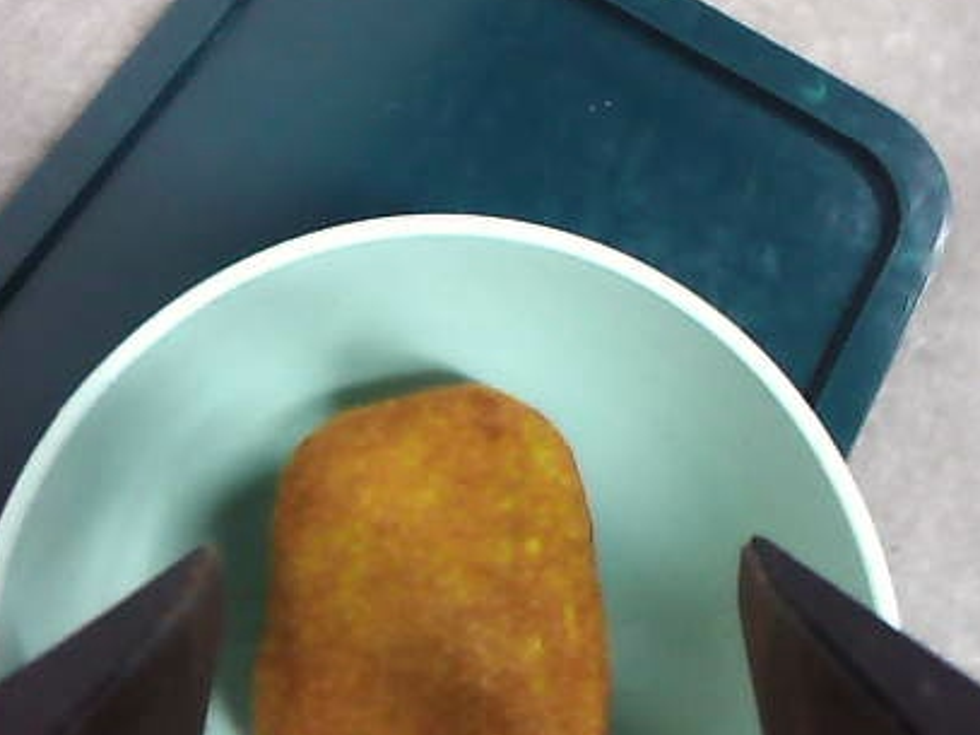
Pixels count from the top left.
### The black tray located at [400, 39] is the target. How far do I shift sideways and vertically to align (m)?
0.019 m to the left and 0.043 m up to line up with the black tray.

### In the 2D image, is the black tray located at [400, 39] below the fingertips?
No.

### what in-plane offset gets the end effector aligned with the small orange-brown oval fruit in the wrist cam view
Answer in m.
Shift 0.008 m to the left and 0.031 m down.

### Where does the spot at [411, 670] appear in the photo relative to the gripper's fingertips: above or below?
The spot at [411, 670] appears below the gripper's fingertips in the photo.

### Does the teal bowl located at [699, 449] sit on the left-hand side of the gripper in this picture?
no

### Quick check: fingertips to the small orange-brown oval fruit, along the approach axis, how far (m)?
0.021 m or so.

